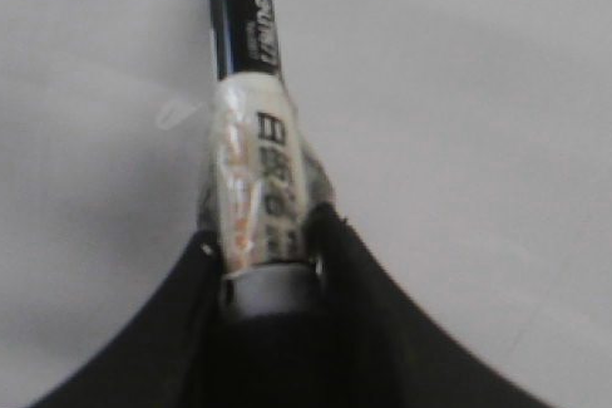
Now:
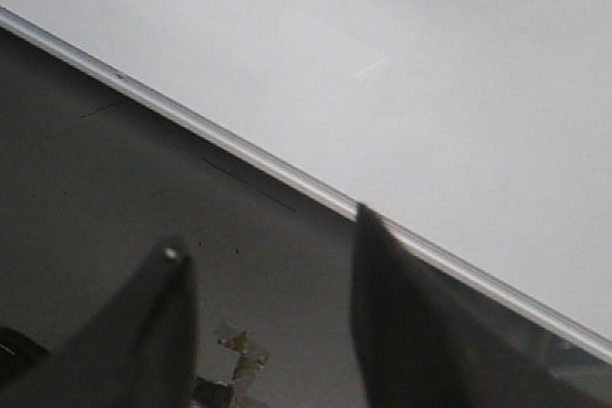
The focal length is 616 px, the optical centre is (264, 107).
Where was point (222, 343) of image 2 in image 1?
out of view
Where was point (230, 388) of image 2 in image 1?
out of view
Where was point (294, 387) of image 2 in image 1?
out of view
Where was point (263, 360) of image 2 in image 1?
out of view
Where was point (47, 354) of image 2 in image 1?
on the gripper
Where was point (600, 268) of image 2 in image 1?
out of view
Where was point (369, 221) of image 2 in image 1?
on the gripper
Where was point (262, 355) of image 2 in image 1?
out of view
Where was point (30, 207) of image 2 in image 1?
out of view
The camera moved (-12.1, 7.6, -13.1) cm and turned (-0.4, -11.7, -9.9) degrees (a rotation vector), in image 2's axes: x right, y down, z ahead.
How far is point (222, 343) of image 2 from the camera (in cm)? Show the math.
In image 1: out of view, so can't triangulate
Depth by eye ≈ 105.2 cm
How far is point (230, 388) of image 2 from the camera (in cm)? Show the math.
In image 1: out of view, so can't triangulate
Depth by eye ≈ 102.4 cm
